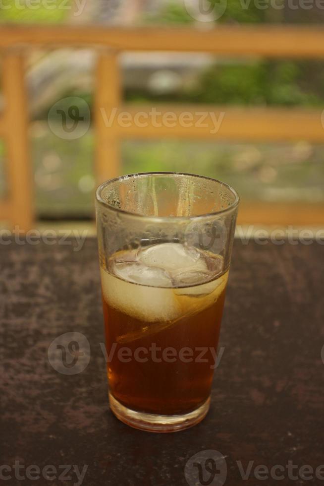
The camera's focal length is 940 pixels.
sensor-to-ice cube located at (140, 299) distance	20.7 in
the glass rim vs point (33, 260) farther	point (33, 260)
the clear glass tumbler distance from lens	20.5 in
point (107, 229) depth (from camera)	20.8 in
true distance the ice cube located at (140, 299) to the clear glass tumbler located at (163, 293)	0.5 in
